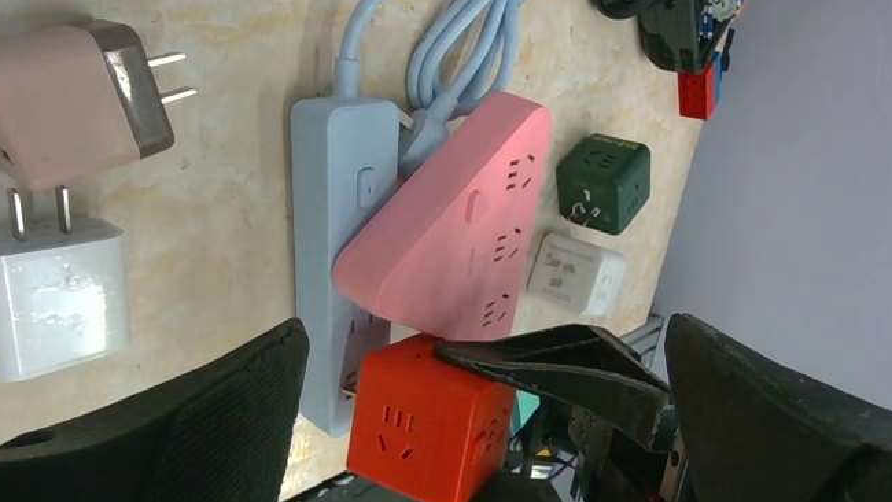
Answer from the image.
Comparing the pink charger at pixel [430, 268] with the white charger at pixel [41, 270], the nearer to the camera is the white charger.
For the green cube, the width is 3.2 inches.
